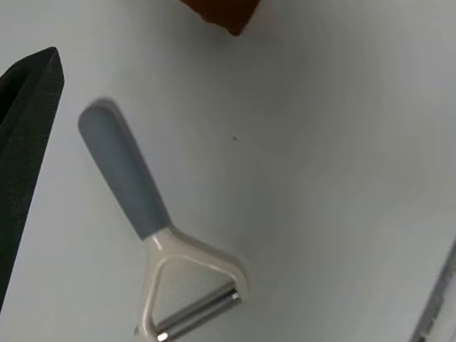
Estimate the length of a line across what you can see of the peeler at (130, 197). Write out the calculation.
True size ≈ 14.2 cm
Edges: (82, 113), (202, 322)
Size in the image = √((202 − 82)² + (322 − 113)²) = 241 px
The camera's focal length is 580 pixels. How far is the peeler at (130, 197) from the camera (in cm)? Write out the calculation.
Depth = focal length × true size / size in the image = 580 × 14.2 / 241 = 34.2 cm
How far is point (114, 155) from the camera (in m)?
0.341
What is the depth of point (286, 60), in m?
0.369
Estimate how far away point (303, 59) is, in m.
0.369
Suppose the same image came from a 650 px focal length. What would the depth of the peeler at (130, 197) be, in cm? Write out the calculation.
Depth = focal length × true size / size in the image = 650 × 14.2 / 241 = 38.3 cm
